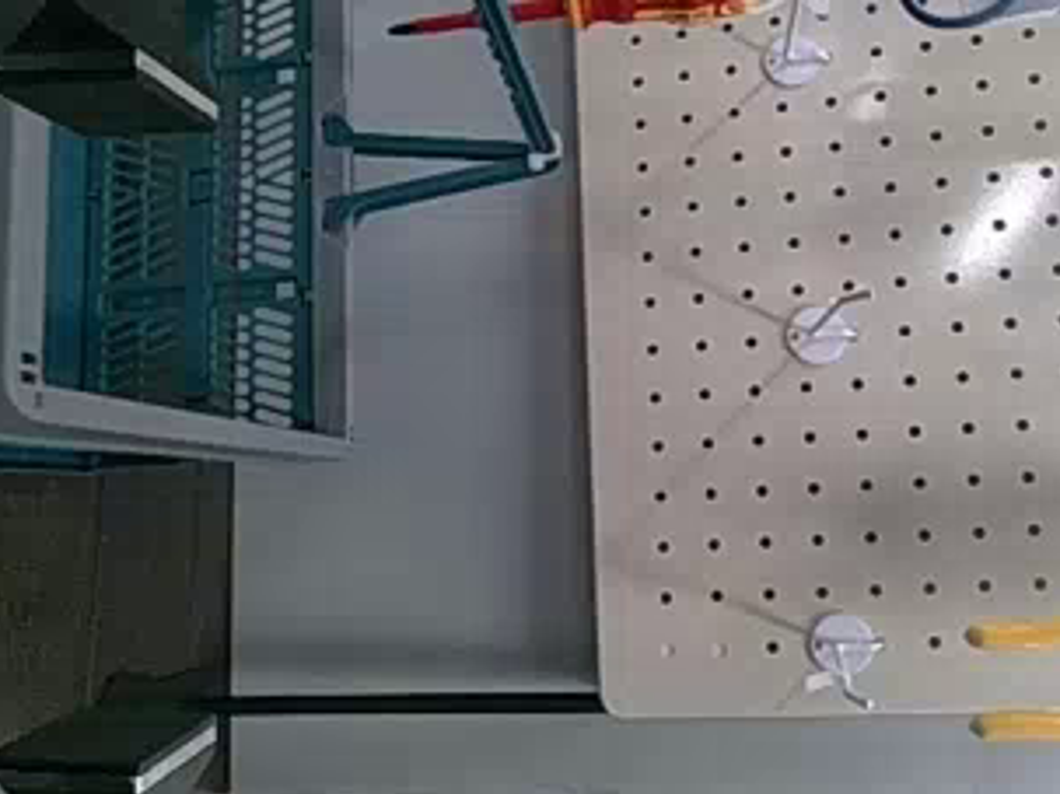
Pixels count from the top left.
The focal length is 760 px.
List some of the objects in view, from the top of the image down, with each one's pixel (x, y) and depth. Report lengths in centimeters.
1. white hook: [792, 61], 46.1 cm
2. teal plastic basket: [180, 274], 39.4 cm
3. white hook: [841, 645], 41.4 cm

